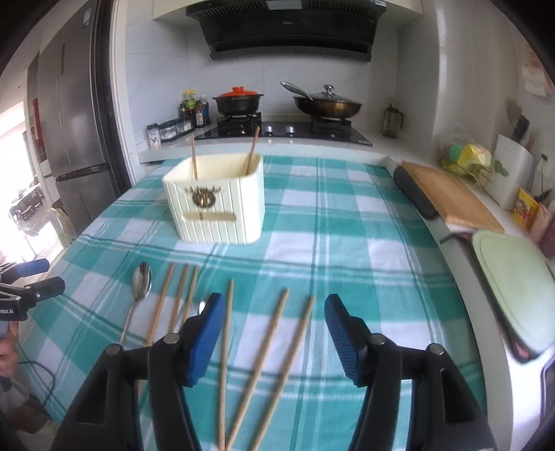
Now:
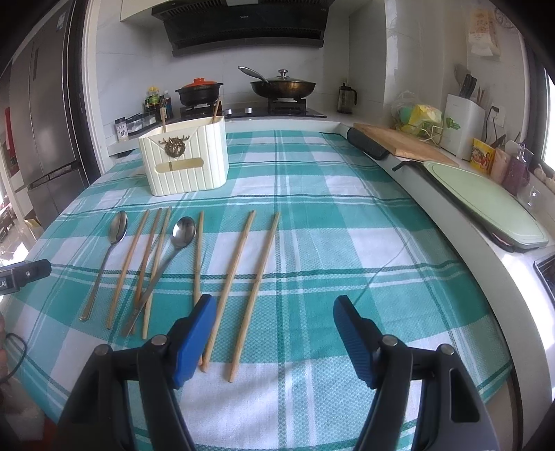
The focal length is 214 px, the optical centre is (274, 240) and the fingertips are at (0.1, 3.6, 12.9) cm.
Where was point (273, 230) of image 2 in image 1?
[305, 320]
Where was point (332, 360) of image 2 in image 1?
out of view
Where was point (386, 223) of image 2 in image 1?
[421, 315]
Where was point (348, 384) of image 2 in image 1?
out of view
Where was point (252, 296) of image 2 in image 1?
[275, 397]
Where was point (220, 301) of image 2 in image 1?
[244, 399]
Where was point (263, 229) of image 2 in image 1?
[295, 316]
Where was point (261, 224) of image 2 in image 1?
[293, 310]
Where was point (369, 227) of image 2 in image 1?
[403, 320]
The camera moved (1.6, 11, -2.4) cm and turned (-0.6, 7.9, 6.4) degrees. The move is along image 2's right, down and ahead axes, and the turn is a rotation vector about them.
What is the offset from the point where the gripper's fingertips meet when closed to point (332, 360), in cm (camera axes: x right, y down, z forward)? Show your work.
In image 1: out of view, so can't triangulate
Depth ~ 15.2 cm
Right of the camera ~ 4.8 cm
Down from the camera ~ 10.0 cm
Offset = (right, down, depth) - fingertips = (4.8, 10.0, 15.2) - (0.1, 3.6, 12.9) = (4.7, 6.4, 2.3) cm
Between the fingers? no
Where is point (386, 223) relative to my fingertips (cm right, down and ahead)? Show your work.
In image 1: (421, 315)
Lens distortion: too large to triangulate
Depth ~ 29.7 cm
Right of the camera ~ 17.5 cm
Down from the camera ~ -2.5 cm
Offset = (right, down, depth) - fingertips = (17.5, -2.5, 29.7) - (0.1, 3.6, 12.9) = (17.4, -6.1, 16.8) cm
Between the fingers? no
